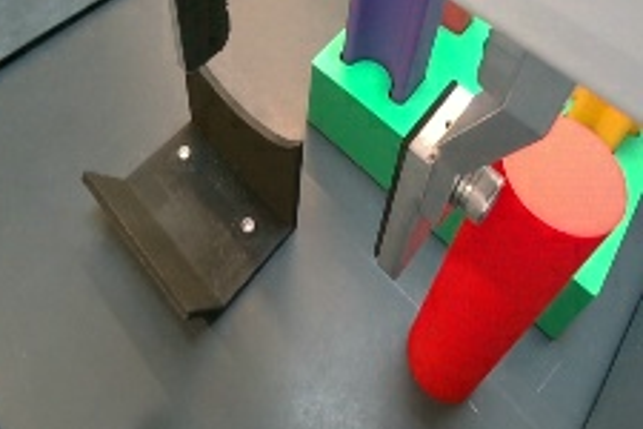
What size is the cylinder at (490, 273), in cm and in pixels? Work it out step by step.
Actual size ≈ 14.7 cm
Edge pixels: (412, 365), (602, 143)
Size in the image = √((602 - 412)² + (365 - 143)²) = 292 px
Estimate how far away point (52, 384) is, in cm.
29.3
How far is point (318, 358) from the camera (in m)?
0.303
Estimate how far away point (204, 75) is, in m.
0.333
